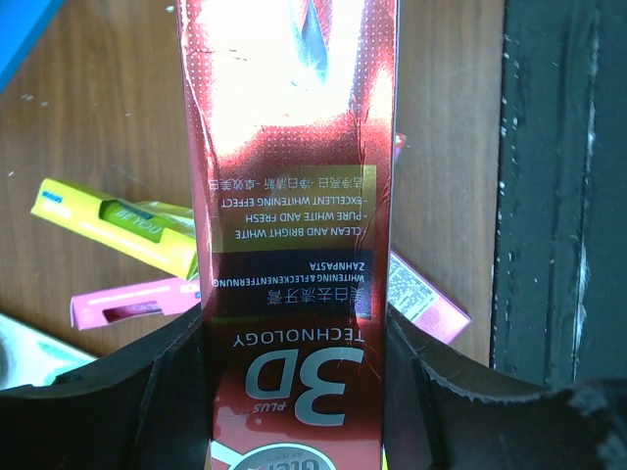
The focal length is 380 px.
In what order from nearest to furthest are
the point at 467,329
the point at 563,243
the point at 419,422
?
1. the point at 419,422
2. the point at 563,243
3. the point at 467,329

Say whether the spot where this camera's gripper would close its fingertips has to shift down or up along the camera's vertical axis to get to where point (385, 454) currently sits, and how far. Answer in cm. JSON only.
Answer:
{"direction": "down", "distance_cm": 3.6}

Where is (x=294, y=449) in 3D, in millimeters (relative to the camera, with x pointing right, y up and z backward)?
(-8, -64, -115)

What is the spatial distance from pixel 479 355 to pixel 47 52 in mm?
501

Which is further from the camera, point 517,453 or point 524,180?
point 524,180

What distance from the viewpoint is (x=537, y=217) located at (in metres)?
0.299

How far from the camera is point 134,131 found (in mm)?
367

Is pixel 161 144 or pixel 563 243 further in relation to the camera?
pixel 161 144

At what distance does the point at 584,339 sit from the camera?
29.9cm

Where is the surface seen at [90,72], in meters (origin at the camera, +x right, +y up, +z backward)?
(-0.225, 0.162, -0.370)

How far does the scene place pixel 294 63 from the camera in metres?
0.095

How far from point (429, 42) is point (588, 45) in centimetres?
11.4

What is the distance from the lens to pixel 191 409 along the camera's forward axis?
0.094 metres

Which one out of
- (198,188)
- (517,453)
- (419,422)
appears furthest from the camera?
(198,188)

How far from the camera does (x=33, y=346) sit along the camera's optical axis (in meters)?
0.412

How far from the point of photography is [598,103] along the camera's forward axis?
0.280m

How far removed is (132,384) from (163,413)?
1.4cm

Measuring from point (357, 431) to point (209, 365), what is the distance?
0.048m

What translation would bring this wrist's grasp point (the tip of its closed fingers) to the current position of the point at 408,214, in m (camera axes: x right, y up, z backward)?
(0.083, 0.044, -0.175)

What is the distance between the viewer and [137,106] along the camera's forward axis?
14.31 inches

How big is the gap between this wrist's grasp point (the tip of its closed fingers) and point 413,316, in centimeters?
17.3

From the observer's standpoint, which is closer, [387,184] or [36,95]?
[387,184]

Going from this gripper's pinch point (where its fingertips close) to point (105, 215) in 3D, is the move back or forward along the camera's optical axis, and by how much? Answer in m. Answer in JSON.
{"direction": "forward", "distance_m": 0.154}

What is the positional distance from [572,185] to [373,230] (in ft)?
0.855

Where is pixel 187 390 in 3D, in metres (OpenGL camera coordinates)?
(-0.031, -0.036, -0.090)

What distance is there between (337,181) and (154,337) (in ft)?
0.203

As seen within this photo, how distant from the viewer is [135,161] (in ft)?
1.214
